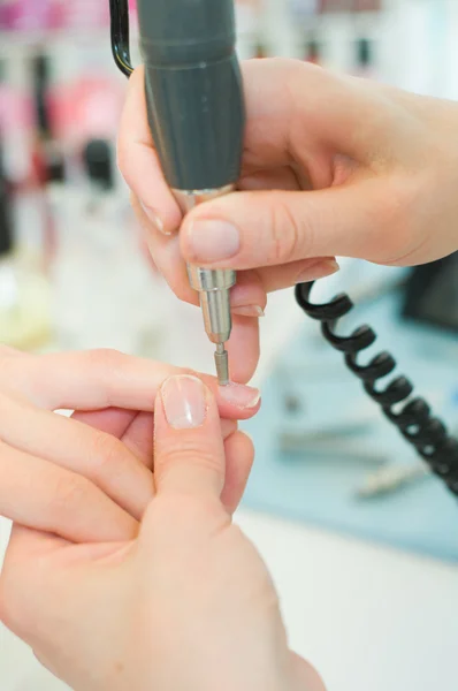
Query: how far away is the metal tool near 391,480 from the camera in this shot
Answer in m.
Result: 0.484 m
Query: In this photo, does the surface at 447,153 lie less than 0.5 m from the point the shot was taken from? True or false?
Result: True
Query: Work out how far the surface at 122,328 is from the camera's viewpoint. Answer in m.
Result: 0.591 m
